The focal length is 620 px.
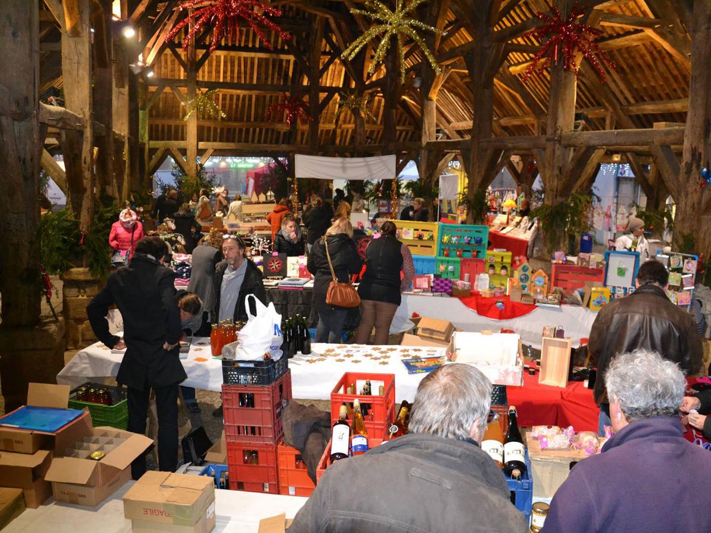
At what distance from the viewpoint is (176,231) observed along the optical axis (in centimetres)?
995

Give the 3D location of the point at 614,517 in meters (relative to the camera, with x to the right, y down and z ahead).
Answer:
(0.68, 0.66, 1.65)

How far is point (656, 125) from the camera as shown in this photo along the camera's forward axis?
7781 mm

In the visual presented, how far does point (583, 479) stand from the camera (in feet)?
5.60

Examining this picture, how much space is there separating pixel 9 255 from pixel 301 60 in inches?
495

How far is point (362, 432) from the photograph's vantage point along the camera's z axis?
3.07 m

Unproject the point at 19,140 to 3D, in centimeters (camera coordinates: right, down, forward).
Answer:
(-252, -95, 468)

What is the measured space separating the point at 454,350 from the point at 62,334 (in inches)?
129

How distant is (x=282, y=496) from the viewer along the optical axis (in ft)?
9.20

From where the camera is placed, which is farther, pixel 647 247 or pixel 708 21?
pixel 647 247

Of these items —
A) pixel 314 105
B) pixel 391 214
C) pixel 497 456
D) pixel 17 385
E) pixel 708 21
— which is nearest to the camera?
pixel 497 456

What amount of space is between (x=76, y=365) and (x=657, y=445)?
3.85 meters

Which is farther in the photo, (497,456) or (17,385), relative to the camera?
(17,385)

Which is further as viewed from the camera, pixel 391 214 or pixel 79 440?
pixel 391 214

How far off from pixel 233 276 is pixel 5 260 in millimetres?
1812

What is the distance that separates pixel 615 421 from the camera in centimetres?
198

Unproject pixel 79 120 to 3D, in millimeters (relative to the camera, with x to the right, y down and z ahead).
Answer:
(-3059, -1616, 6902)

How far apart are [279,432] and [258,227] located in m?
9.91

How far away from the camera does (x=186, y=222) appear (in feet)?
32.6

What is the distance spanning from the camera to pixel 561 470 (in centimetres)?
295

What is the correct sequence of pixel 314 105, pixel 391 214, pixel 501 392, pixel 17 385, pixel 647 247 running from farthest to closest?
pixel 314 105
pixel 391 214
pixel 647 247
pixel 17 385
pixel 501 392

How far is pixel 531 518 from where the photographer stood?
2580mm

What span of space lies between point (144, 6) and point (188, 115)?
3947 mm
